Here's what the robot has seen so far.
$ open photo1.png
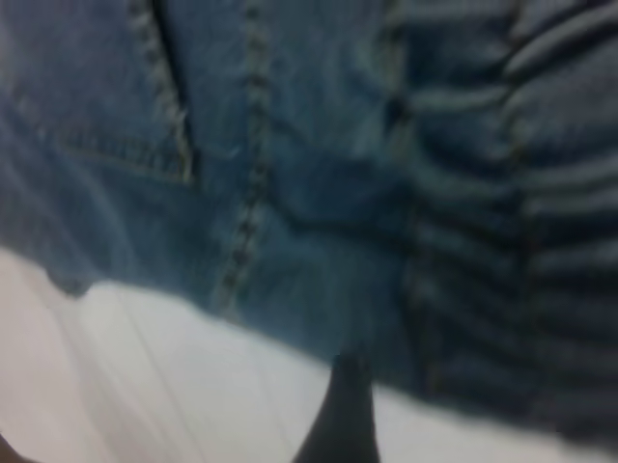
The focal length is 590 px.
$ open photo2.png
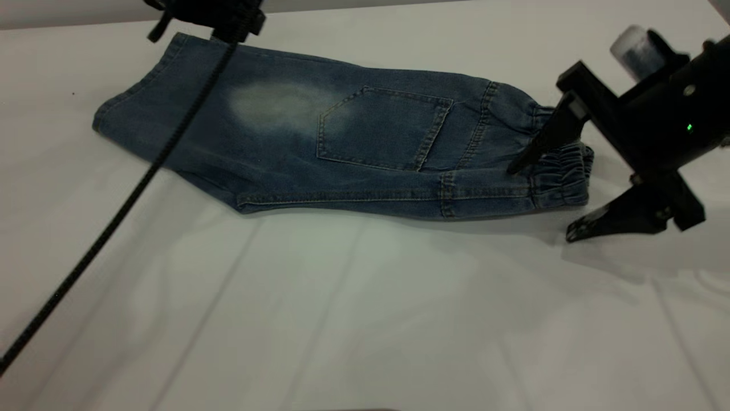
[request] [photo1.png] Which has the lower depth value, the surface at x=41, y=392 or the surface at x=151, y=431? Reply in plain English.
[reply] Pretty sure it's the surface at x=151, y=431.
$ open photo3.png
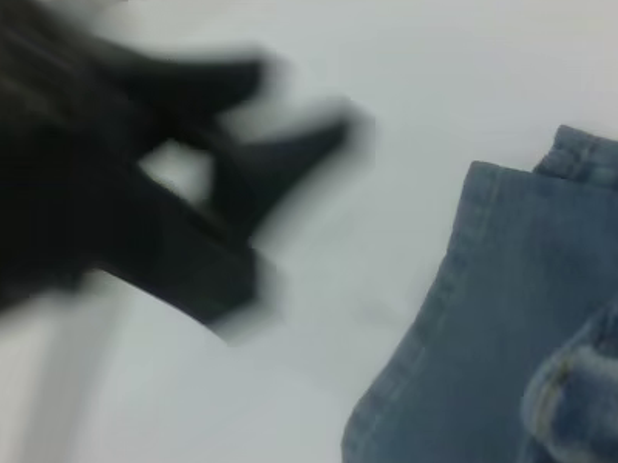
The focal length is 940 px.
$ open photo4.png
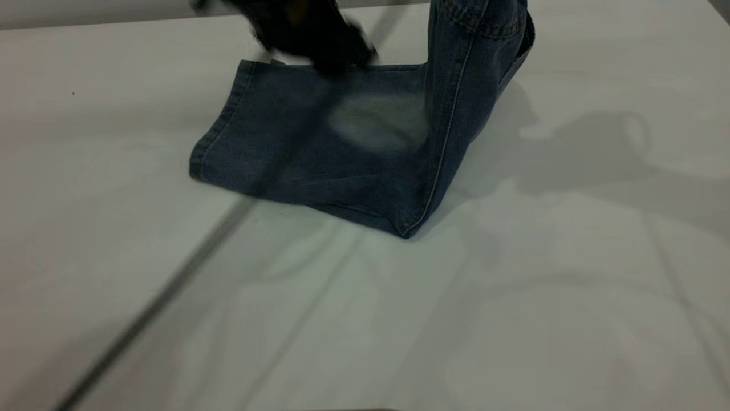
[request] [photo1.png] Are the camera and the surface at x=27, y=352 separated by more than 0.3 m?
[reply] Yep.
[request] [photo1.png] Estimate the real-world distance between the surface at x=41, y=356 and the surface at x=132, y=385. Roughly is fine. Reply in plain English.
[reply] I'd say 0.12 m.
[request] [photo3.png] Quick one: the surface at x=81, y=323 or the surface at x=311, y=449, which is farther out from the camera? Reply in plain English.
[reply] The surface at x=81, y=323, it's more distant.
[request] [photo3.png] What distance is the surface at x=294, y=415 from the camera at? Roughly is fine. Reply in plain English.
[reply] Roughly 0.50 m.
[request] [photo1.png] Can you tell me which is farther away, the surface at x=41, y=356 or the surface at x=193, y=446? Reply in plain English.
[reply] My answer is the surface at x=41, y=356.
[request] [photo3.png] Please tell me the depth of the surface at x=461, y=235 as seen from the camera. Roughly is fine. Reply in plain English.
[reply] About 0.47 m.
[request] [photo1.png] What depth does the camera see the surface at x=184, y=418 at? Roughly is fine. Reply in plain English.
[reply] Its depth is about 0.33 m.
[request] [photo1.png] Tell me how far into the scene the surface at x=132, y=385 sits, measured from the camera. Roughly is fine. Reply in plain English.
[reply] 0.35 m.
